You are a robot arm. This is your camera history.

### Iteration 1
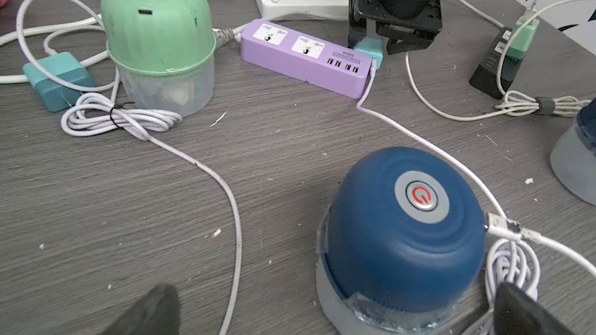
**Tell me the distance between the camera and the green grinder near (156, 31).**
Somewhere near 25.4 cm.


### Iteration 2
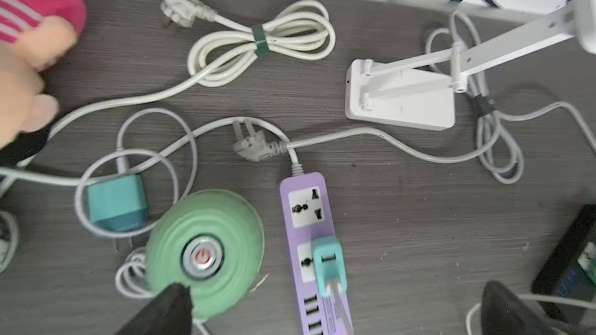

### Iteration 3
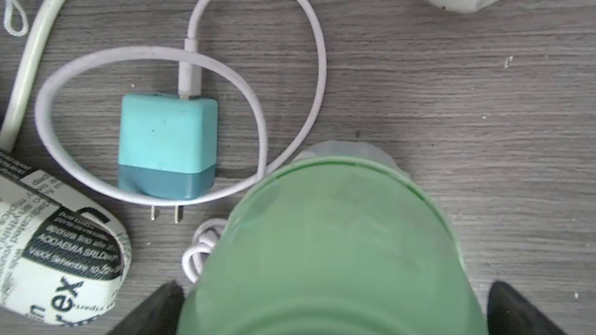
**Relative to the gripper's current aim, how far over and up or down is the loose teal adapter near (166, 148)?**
Go 7.4 cm to the left and 1.0 cm up.


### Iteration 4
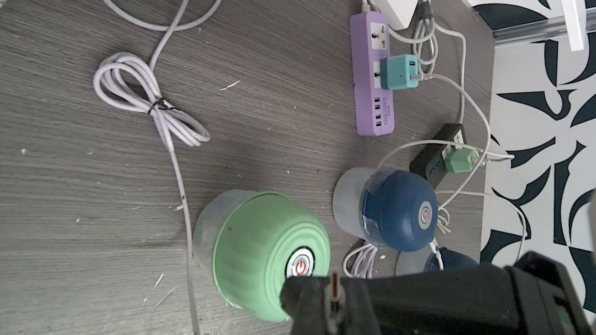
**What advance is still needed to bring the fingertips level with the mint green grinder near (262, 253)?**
About 9.8 cm along the axis.

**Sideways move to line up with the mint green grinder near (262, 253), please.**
I'd say 4.4 cm to the left.


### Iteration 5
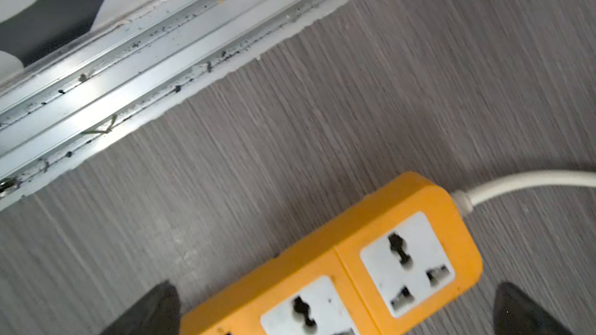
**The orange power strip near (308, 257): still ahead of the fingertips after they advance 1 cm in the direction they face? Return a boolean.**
true

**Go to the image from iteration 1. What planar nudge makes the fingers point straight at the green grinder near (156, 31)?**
Go 13.3 cm to the left and 3.2 cm up.

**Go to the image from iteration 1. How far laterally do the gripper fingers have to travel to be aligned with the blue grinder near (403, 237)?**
That's 3.7 cm to the right.

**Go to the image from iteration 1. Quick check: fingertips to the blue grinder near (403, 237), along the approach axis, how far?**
Close to 5.4 cm.

